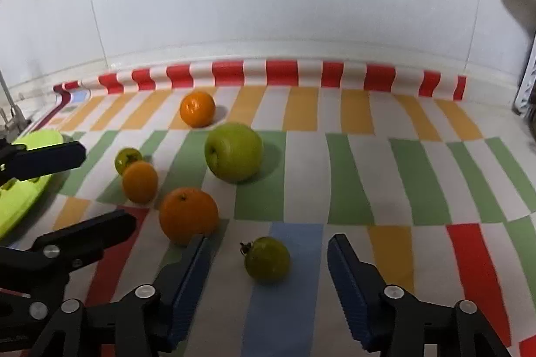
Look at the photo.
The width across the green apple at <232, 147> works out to 4.8cm.
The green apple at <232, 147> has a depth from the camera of 20.1cm.
